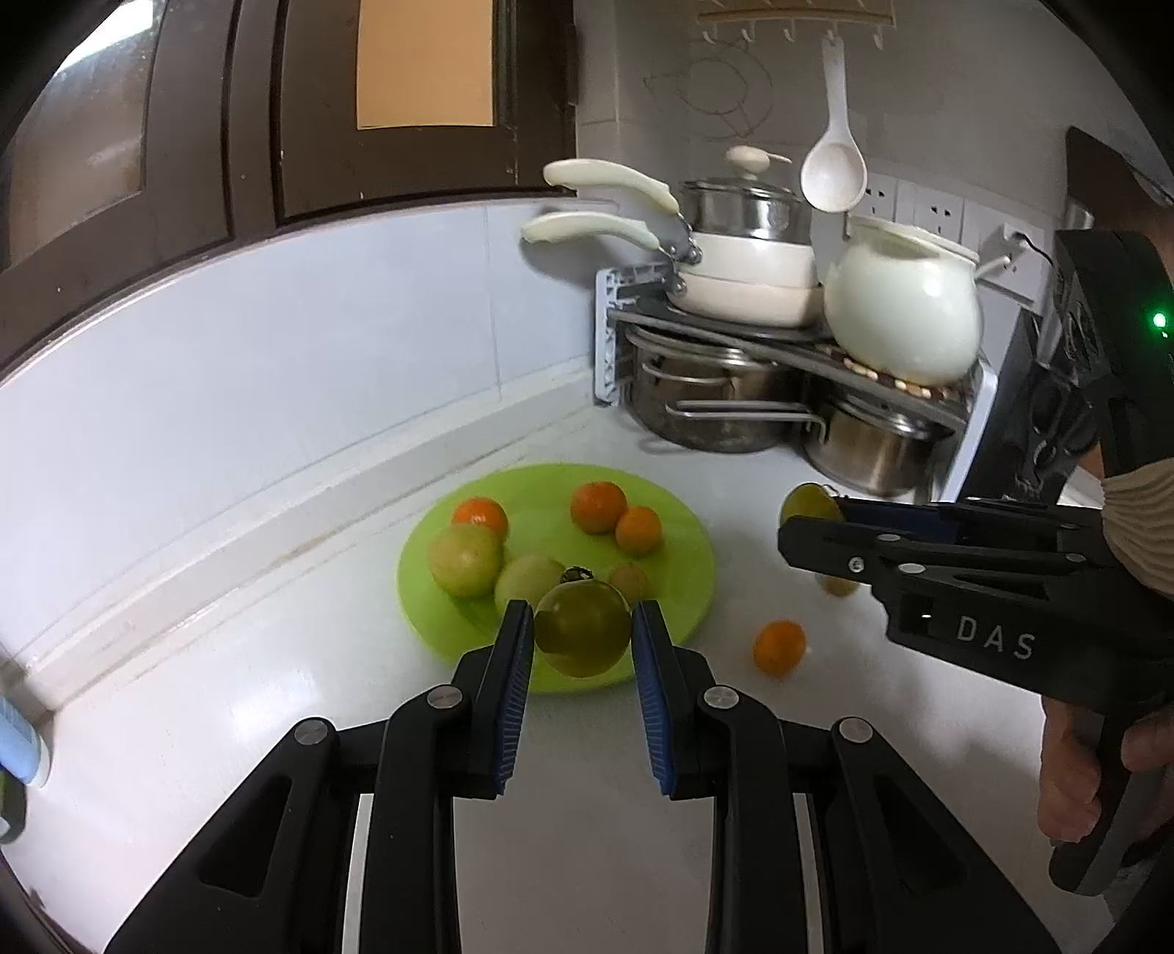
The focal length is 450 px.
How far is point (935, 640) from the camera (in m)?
0.071
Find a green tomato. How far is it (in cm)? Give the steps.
Location: (582, 627)
Edge pixels: (554, 668), (610, 585)
Size in the image = √((610 − 554)² + (668 − 585)²) = 100 px
Real size ≈ 2.9 cm
Depth = focal length × real size / size in the image = 450 × 2.9 / 100 = 13.1 cm
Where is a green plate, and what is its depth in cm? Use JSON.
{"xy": [682, 587], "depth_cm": 29.2}
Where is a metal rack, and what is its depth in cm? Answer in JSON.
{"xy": [734, 330], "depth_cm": 37.6}
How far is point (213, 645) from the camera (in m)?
0.247
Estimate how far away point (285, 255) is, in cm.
24.2
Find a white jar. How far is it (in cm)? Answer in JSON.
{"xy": [902, 309], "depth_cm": 26.1}
